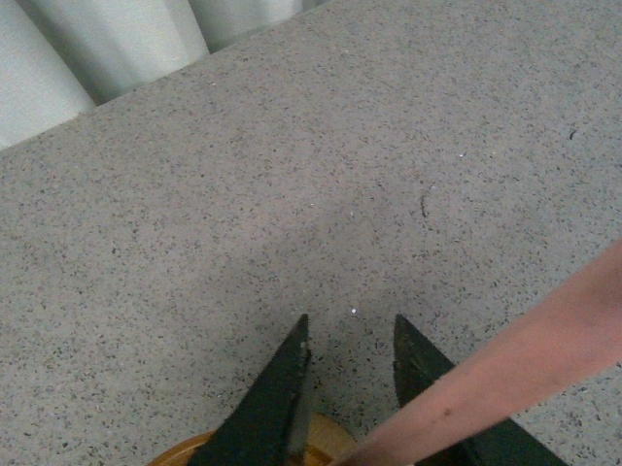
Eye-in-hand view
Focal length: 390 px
The camera depth at the surface at (332, 81) is 31.1 centimeters.
The camera depth at the surface at (587, 43) is 31.0 centimeters.
The camera depth at the surface at (459, 153) is 27.6 centimeters.
The camera depth at the surface at (428, 170) is 27.2 centimeters.
The camera depth at the surface at (382, 31) is 33.0 centimeters.
The camera depth at the surface at (558, 85) is 29.4 centimeters.
From the lens, the surface at (570, 399) is about 20.9 centimeters away.
distance from the surface at (570, 399) to the surface at (382, 31) is roughly 30.3 centimeters
